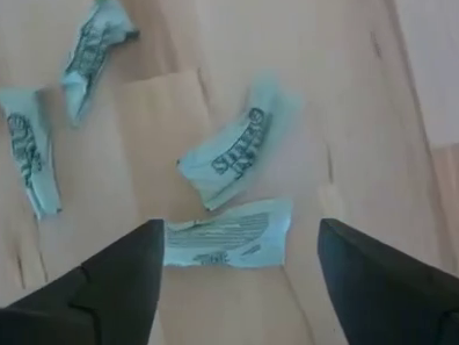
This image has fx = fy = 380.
To be level with the flat sachet seen at (223, 236), the gripper must still advance 1.5 in.
Aiming the tool tip at the flat sachet seen at (223, 236) without moving forward requires 0.1 in to the left and 0.9 in down.
